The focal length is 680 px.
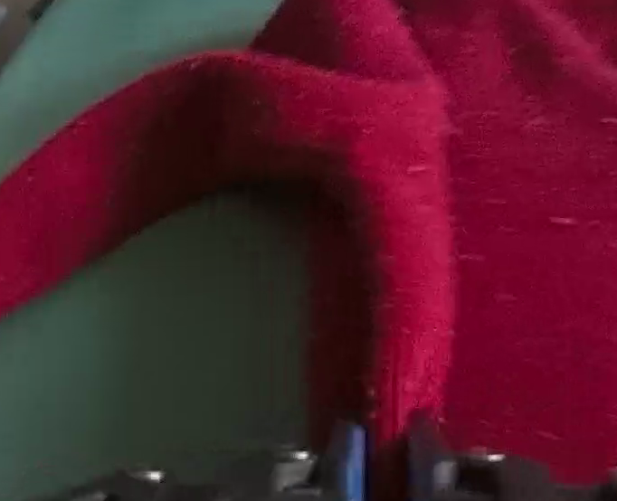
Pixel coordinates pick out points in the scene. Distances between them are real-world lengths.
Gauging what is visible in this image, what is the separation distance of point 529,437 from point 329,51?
153mm

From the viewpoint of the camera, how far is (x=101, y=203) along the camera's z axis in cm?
24.9

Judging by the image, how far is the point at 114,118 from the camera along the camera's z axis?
252mm

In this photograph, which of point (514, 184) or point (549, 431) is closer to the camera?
point (549, 431)

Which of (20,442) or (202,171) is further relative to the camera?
(202,171)

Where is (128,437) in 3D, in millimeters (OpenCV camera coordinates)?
(-56, 56, 193)

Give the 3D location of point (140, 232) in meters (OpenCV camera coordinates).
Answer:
(-0.065, -0.007, 0.253)

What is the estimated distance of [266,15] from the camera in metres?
0.363

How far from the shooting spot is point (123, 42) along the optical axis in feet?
1.237

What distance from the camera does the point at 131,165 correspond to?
0.825 ft

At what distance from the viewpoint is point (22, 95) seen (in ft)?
1.187

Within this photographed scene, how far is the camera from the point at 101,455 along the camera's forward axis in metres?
0.191

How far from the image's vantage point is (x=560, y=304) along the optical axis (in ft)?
0.588

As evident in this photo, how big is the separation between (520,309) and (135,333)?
0.125m

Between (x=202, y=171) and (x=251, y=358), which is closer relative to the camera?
(x=251, y=358)

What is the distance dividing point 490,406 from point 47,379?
14.6cm

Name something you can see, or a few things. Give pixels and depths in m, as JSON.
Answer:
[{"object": "green table", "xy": [145, 346], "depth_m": 0.216}]

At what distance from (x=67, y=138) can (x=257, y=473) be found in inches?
7.65
